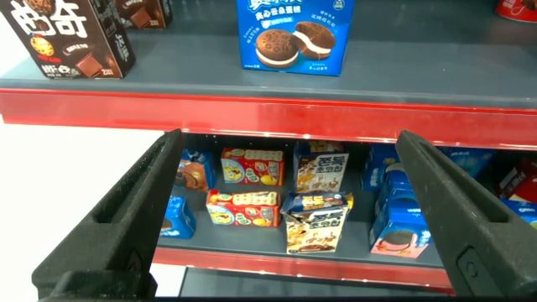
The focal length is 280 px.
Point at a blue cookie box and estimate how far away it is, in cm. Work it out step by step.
Pixel: (262, 13)
Edges: (239, 37), (347, 37)
Size in pixels = 347 - 239 = 108 px
True size ≈ 10.7 cm
Distance = focal length · true size / size in pixels = 280 · 10.7 / 108 = 27.7 cm
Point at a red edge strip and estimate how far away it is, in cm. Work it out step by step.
Pixel: (482, 127)
Edges: (267, 136), (269, 97)
Size in pixels = √((269 - 267)² + (136 - 97)²) = 39 px
True size ≈ 4.0 cm
Distance = focal length · true size / size in pixels = 280 · 4.0 / 39 = 28.7 cm
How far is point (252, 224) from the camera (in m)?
0.602
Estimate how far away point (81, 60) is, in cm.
28.1
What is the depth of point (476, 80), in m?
0.283
